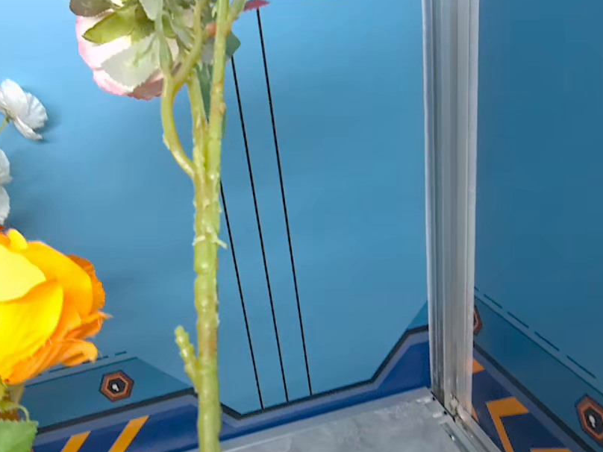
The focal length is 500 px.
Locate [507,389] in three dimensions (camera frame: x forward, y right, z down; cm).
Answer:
(65.8, 24.2, 19.0)

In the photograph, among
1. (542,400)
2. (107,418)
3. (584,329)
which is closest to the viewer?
(584,329)

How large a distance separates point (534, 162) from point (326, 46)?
0.239 metres

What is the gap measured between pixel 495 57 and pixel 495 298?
257 millimetres

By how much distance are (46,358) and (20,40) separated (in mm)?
397

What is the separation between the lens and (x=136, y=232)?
0.576m

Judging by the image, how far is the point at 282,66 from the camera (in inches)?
22.52

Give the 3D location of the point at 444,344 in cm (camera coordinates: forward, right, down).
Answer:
(73.2, 18.8, 15.6)

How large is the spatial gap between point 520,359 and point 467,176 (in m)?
0.206

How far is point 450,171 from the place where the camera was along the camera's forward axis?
64.0cm

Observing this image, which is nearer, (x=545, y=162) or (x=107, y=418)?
(x=545, y=162)

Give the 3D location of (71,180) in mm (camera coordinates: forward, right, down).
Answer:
(536, -262, -48)

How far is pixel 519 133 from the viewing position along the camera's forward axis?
556 millimetres

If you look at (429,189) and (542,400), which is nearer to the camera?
(542,400)

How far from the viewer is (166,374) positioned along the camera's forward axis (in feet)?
2.118

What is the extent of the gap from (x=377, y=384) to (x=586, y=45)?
0.468m

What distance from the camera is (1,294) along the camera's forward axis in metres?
0.189

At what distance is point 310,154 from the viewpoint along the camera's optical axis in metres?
0.614

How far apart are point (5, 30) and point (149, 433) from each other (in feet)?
1.655

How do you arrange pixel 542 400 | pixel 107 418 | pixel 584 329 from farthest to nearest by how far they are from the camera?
1. pixel 107 418
2. pixel 542 400
3. pixel 584 329

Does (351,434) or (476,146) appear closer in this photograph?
(476,146)

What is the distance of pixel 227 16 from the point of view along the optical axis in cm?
12.2

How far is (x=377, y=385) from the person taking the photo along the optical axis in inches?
29.48
